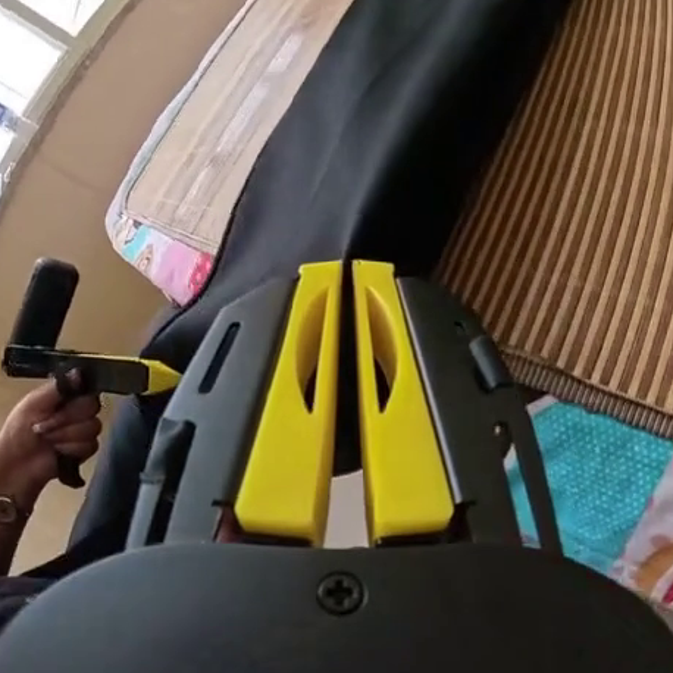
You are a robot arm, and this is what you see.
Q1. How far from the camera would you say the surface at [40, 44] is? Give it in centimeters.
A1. 98.1

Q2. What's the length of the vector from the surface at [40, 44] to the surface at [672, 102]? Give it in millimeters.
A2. 1733

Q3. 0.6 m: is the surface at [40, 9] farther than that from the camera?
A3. yes

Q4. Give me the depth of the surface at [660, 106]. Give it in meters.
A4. 0.160

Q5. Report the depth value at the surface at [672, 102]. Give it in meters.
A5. 0.156

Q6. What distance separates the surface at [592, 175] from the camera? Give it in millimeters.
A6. 179

